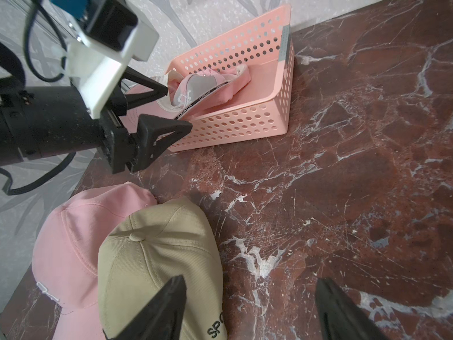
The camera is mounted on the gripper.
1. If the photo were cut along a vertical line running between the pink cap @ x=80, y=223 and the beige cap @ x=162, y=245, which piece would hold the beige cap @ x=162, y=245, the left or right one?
right
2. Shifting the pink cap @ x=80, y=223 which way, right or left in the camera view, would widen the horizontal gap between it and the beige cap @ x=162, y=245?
left
